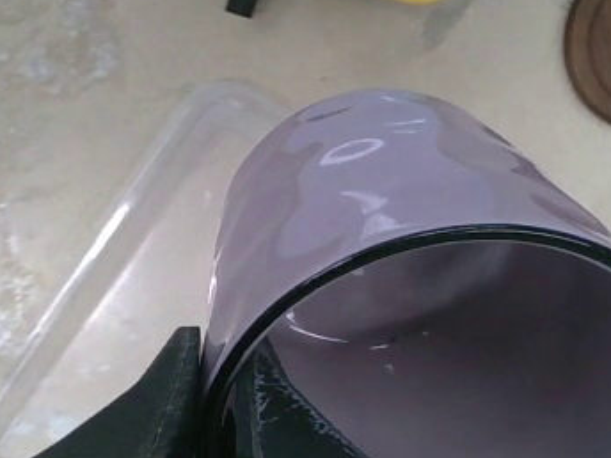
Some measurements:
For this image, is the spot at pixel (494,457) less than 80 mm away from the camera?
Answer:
No.
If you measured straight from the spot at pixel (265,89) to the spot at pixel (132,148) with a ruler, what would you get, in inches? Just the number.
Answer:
2.8
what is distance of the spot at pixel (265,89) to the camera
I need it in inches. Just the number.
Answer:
13.2
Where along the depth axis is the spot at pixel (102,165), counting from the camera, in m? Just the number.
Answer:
0.328
